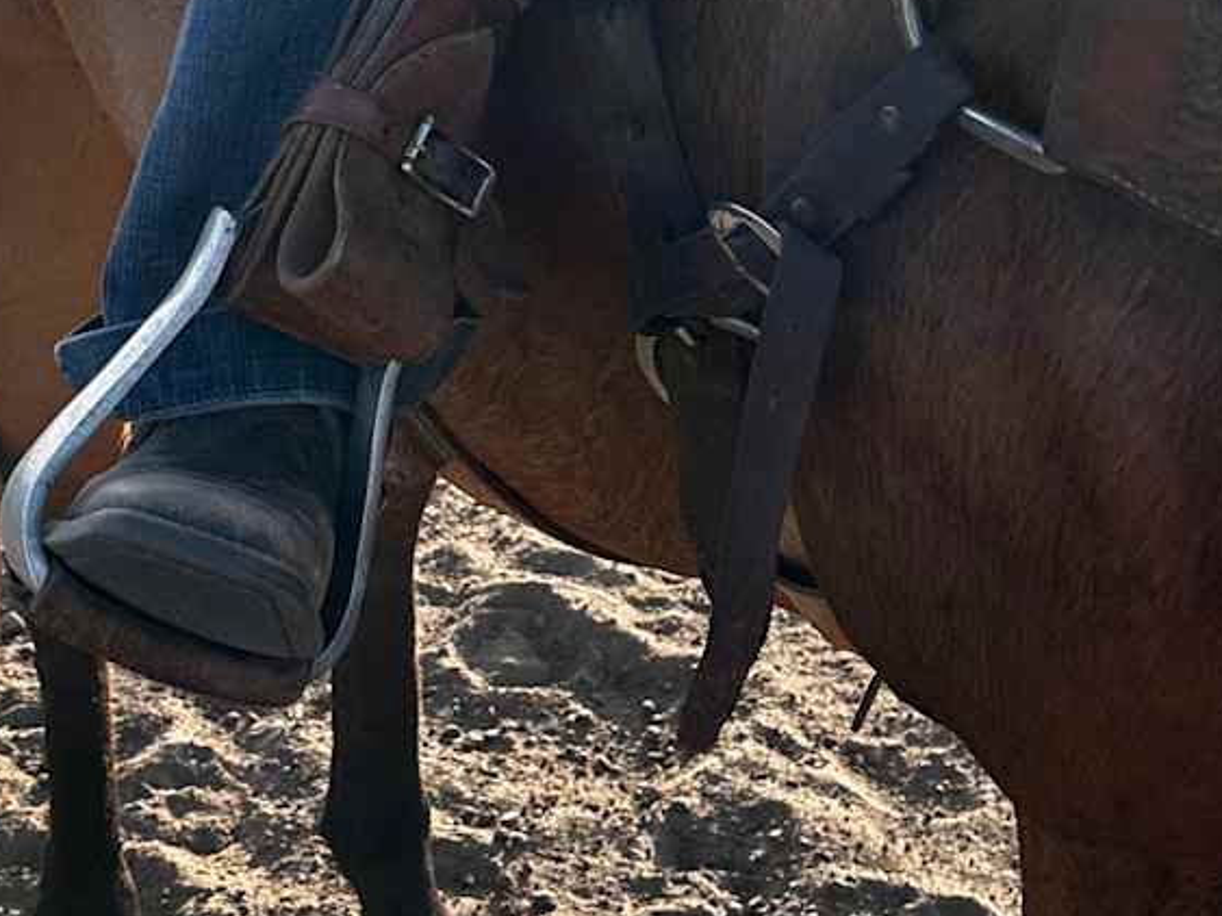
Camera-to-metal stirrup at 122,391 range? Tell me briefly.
Close to 111.1 cm.
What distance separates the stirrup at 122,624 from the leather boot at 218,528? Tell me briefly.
approx 5.2 cm
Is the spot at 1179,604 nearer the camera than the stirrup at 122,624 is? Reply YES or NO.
YES
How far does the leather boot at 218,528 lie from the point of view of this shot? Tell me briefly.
107.6 cm, roughly.
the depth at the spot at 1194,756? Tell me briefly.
Roughly 95.1 cm from the viewpoint.
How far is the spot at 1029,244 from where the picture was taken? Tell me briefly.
Depth: 94.9 cm.
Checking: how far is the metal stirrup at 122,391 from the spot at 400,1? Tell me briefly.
Around 19.8 cm, point to point.
